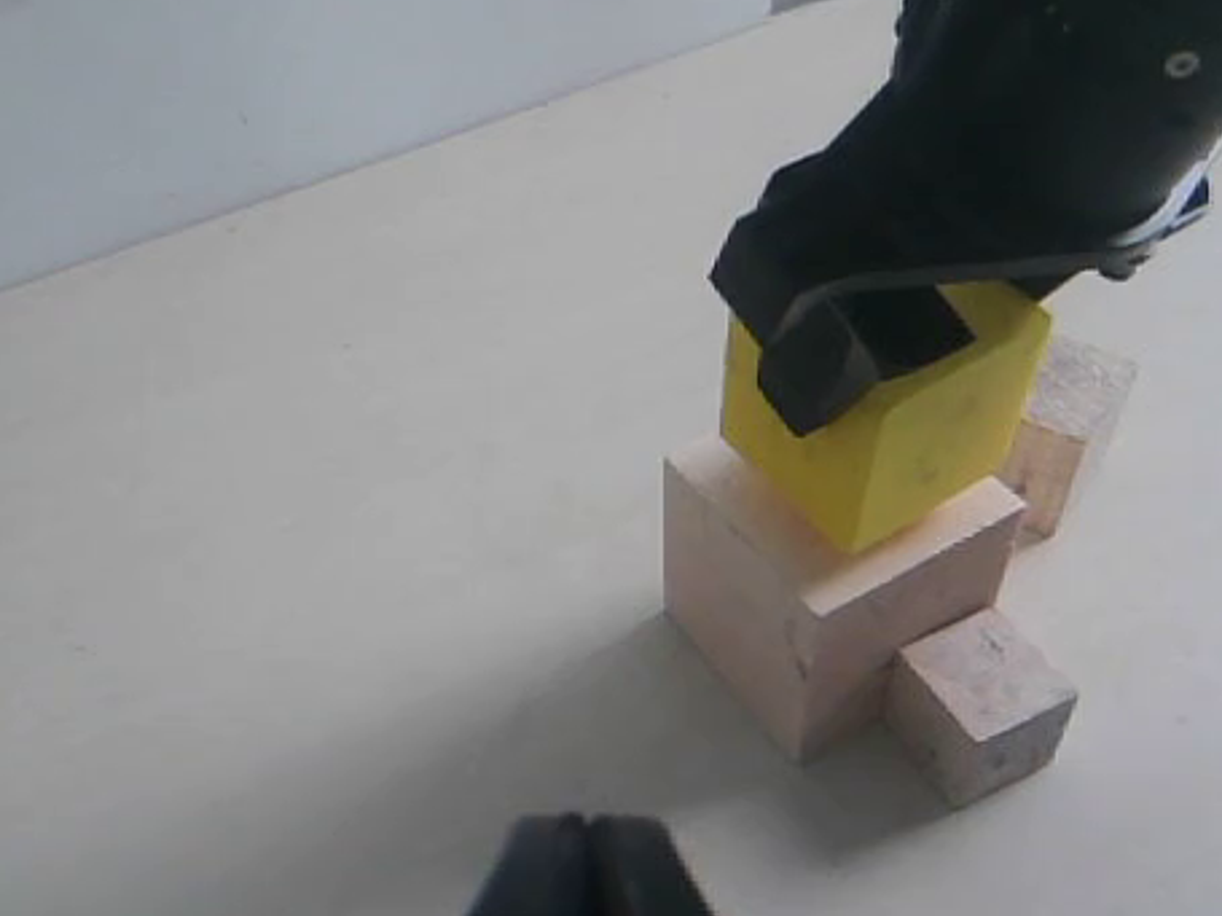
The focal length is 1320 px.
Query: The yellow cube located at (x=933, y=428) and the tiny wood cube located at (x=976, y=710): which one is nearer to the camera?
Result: The yellow cube.
